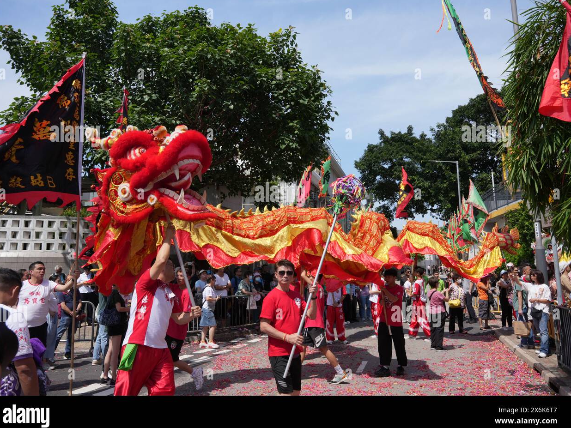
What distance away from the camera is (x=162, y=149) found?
5.83m

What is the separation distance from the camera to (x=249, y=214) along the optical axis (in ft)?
29.3

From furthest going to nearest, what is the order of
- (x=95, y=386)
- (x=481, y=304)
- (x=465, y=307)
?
1. (x=465, y=307)
2. (x=481, y=304)
3. (x=95, y=386)

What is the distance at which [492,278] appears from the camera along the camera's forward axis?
731 inches

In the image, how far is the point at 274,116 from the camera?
15541 mm

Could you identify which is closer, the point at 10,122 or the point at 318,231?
the point at 318,231

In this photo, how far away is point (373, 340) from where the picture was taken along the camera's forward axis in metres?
12.2

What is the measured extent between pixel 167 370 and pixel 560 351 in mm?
6402

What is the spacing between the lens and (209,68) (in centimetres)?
1441

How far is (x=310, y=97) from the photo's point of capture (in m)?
16.1

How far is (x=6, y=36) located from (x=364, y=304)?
14.4 meters

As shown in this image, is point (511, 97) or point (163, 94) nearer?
point (511, 97)

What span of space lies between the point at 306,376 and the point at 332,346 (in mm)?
3155

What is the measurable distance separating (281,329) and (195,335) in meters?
7.28

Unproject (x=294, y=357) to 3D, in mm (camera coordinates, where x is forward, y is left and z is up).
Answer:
(4910, -89, -1410)

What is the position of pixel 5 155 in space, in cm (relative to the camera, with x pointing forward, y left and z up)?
(583, 329, 69)

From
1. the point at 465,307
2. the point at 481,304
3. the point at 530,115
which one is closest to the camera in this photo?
the point at 530,115

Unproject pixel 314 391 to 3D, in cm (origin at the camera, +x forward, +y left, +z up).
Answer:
(718, -42, -256)

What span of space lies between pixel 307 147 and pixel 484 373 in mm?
9634

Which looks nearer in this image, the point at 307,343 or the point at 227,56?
the point at 307,343

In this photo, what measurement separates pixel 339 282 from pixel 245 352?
2649 mm

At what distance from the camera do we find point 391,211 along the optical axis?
120 ft

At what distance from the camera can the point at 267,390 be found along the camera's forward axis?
23.6 ft
